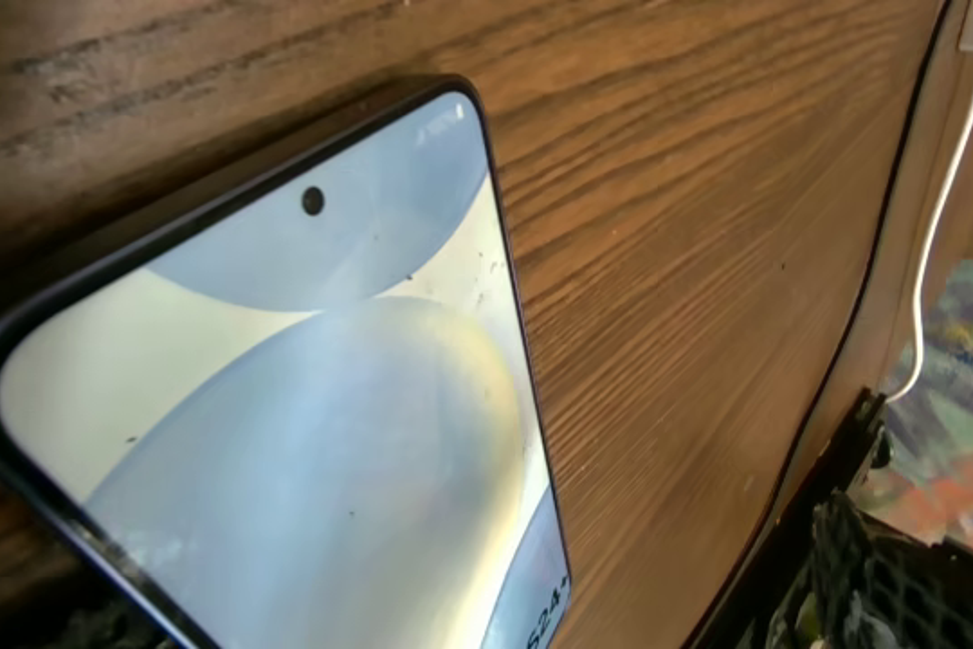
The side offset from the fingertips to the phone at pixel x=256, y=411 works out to 3.8 centimeters left.
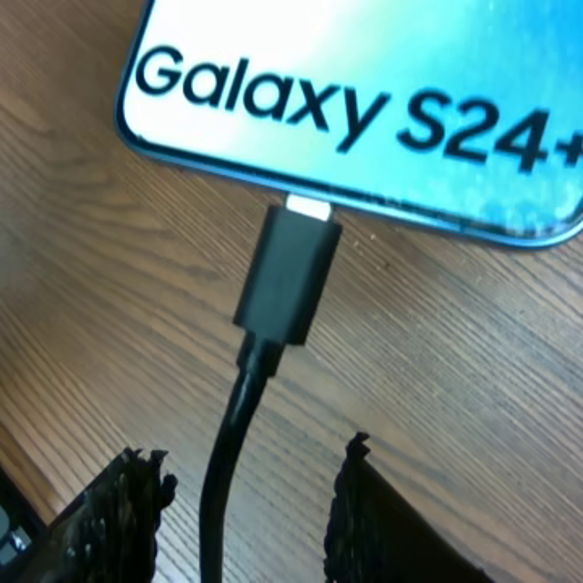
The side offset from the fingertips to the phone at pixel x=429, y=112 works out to 2.6 centimeters right.
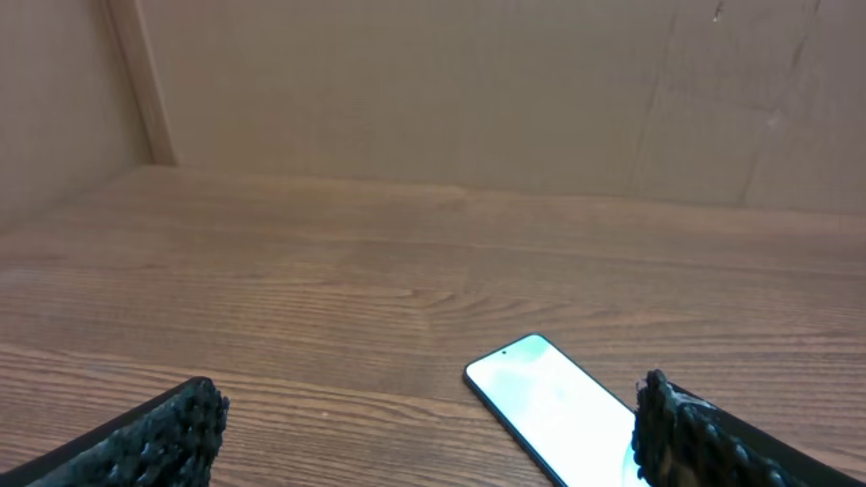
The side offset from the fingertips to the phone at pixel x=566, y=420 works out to 8.5 centimeters right.
